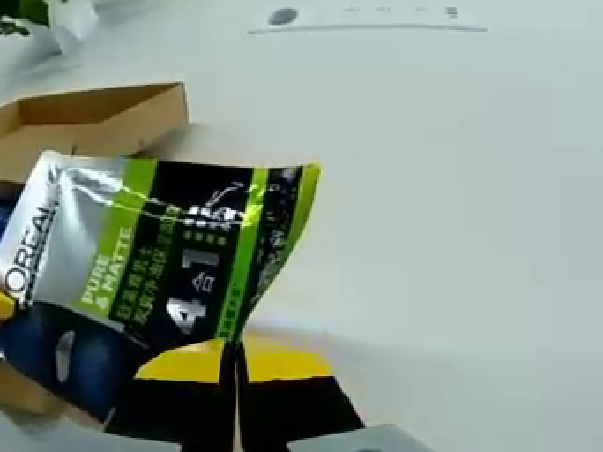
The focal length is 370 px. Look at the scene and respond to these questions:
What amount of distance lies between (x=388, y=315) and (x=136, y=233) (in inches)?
6.04

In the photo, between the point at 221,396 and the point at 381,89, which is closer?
the point at 221,396

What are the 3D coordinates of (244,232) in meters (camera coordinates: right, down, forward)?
(-0.022, 0.002, 0.144)

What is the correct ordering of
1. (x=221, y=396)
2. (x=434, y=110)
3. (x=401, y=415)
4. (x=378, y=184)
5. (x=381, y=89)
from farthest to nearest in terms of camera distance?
1. (x=381, y=89)
2. (x=434, y=110)
3. (x=378, y=184)
4. (x=401, y=415)
5. (x=221, y=396)

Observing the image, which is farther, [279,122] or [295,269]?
[279,122]

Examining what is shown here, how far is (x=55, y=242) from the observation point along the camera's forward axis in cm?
15.3

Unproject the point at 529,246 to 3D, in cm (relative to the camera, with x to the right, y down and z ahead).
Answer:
(15.8, 1.9, 22.0)

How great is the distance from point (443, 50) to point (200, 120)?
259mm

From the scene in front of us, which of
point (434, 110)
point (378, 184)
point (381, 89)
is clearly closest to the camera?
point (378, 184)

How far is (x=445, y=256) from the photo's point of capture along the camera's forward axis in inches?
9.14

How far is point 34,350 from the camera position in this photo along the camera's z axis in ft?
0.429

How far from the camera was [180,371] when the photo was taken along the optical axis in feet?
0.282

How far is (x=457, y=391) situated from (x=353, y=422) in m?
0.154

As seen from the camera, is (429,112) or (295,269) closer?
(295,269)

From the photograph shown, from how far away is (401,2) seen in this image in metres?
0.383

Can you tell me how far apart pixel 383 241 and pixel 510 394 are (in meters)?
0.134

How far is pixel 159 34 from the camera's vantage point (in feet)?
1.553

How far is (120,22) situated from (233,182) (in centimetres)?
61.3

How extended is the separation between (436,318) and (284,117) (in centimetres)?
21.3

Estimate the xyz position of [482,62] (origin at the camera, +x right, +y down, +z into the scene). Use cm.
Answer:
(18.5, -14.9, 30.9)

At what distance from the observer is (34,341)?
132 mm

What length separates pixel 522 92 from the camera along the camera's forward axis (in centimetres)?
28.1

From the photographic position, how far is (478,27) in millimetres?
336
